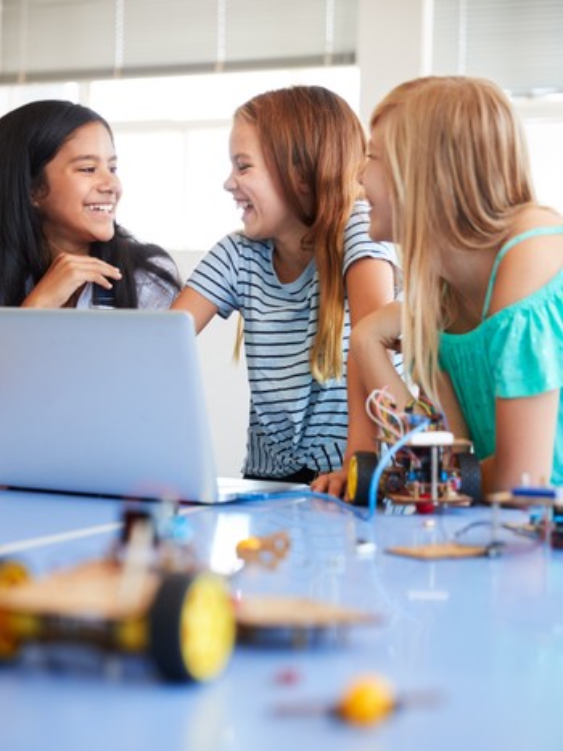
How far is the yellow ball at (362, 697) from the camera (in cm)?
43.7
